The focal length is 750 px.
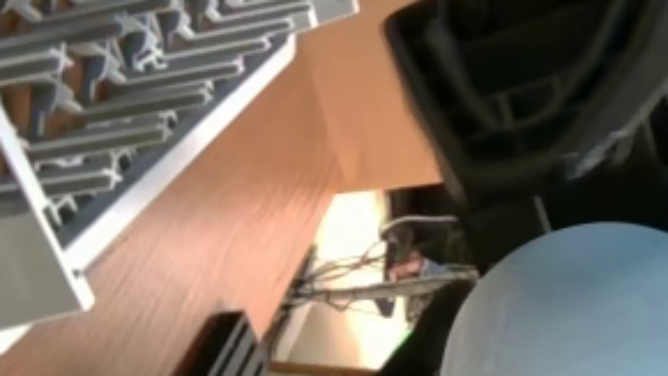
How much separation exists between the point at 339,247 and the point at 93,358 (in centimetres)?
253.6

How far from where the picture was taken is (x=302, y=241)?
0.77m

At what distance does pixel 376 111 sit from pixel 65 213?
0.50 m

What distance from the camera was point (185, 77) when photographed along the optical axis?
490mm

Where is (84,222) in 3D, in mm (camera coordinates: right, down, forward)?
(-134, 20, 419)

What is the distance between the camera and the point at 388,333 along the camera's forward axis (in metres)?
3.44

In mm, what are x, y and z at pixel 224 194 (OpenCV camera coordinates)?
(-88, 7, 631)

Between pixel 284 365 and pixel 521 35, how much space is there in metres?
2.34

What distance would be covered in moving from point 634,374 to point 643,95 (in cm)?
4.5

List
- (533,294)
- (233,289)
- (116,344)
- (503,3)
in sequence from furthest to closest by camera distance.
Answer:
1. (233,289)
2. (116,344)
3. (503,3)
4. (533,294)

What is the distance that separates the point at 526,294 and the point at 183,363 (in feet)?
1.47

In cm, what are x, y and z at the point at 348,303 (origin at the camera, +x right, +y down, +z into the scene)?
(6.4, 47.0, 302.1)

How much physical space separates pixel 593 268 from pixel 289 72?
70.3cm

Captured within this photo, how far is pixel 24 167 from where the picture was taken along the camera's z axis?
0.915 feet

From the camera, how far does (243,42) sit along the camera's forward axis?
0.54m

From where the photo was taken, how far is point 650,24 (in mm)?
111

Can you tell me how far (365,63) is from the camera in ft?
2.79

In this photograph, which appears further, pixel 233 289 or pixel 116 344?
pixel 233 289

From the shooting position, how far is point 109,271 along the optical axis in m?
0.47

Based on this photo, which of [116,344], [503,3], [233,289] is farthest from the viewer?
[233,289]

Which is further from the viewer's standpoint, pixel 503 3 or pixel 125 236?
pixel 125 236

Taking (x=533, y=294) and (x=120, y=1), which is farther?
(x=120, y=1)

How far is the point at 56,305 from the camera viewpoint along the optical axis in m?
0.30
